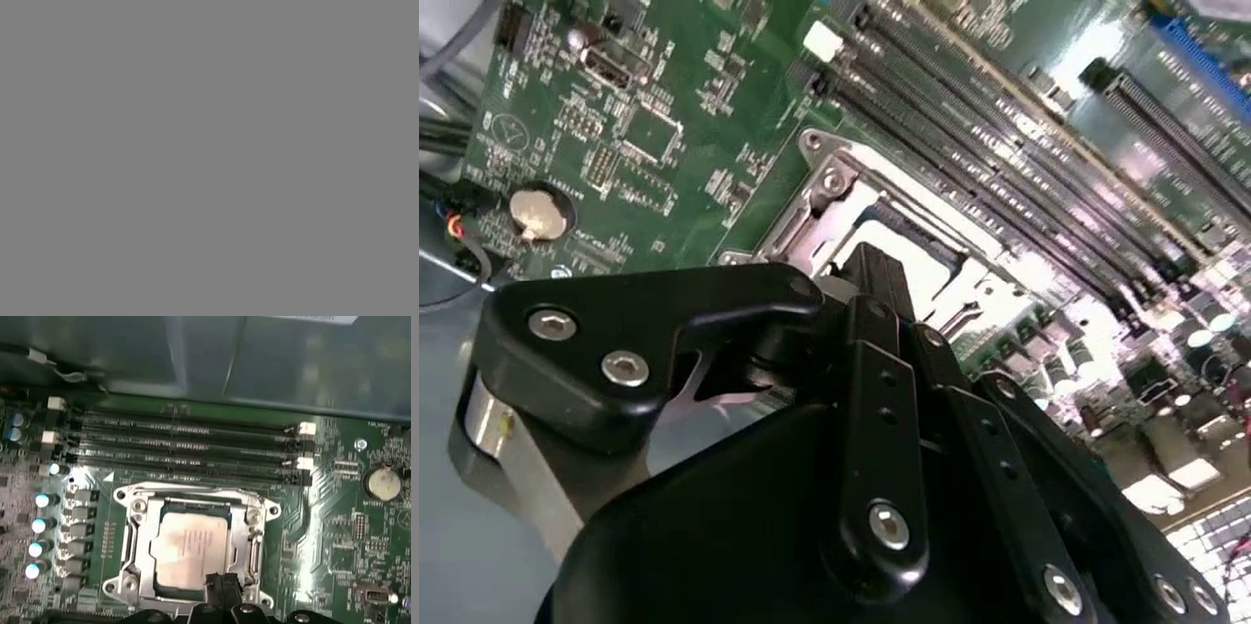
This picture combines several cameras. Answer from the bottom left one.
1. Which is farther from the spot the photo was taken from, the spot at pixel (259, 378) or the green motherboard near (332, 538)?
green motherboard near (332, 538)
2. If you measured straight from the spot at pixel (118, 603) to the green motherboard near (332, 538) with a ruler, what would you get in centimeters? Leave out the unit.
13.6
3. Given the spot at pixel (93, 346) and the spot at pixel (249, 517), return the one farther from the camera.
spot at pixel (249, 517)
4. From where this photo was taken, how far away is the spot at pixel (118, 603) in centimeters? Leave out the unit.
19.2
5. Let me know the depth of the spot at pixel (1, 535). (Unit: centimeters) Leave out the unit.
19.3
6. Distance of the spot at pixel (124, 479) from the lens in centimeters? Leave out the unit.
19.7
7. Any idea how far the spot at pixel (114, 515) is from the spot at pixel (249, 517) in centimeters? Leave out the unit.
8.2
